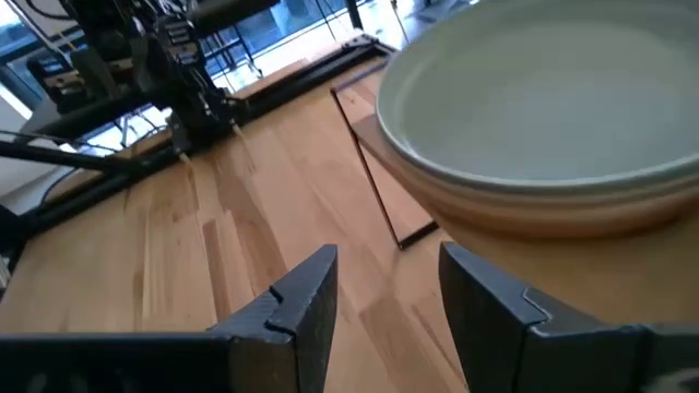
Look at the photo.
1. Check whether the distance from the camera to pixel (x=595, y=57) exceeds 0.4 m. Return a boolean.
false
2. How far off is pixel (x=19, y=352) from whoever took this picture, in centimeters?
3.4 cm
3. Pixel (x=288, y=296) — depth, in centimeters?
6.9 cm
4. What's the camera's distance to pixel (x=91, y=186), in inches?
25.8 in
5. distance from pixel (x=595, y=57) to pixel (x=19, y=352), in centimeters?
26.4 cm
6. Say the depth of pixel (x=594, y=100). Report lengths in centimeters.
19.6 cm
